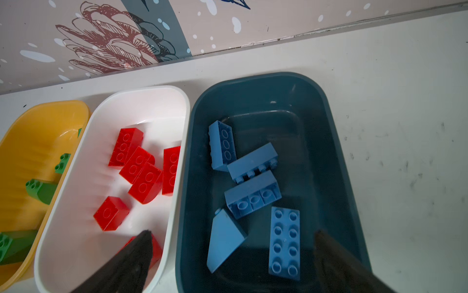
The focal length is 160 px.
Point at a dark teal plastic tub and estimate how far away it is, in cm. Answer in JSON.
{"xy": [275, 108], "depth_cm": 25.4}
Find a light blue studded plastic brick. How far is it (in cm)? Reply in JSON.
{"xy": [285, 232], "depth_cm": 18.4}
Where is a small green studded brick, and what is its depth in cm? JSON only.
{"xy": [39, 188], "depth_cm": 26.1}
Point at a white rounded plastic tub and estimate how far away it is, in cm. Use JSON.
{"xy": [77, 247], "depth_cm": 21.5}
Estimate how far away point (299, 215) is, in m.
0.187
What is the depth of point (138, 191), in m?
0.233
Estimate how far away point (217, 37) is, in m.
0.353
